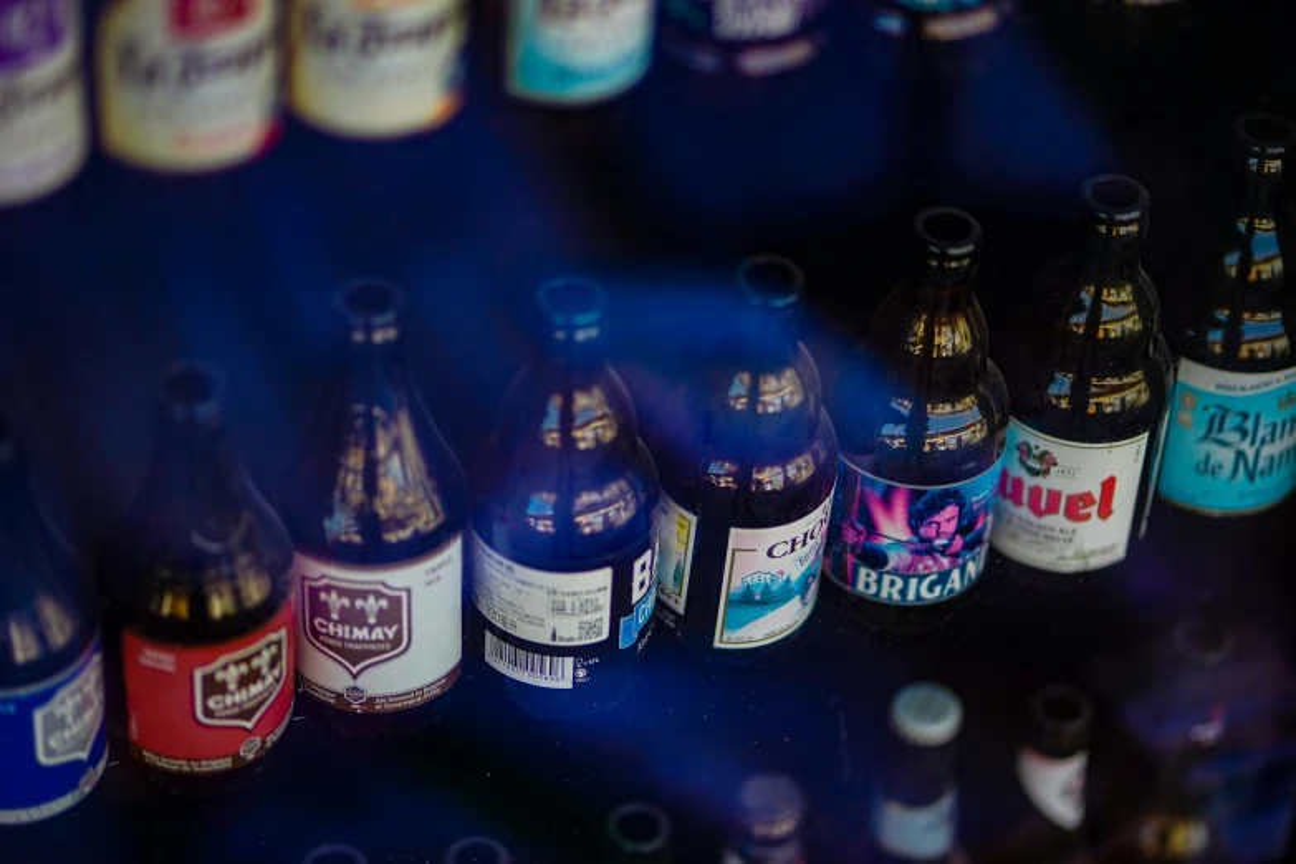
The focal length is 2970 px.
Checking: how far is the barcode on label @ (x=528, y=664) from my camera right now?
about 116.6 cm
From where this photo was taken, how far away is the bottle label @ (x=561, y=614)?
about 114.6 cm
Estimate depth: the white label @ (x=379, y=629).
about 112.3 cm
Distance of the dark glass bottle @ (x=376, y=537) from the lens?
about 110.9 cm
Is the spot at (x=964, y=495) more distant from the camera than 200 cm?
no
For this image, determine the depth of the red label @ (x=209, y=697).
about 109.3 cm
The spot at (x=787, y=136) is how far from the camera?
about 119.7 cm
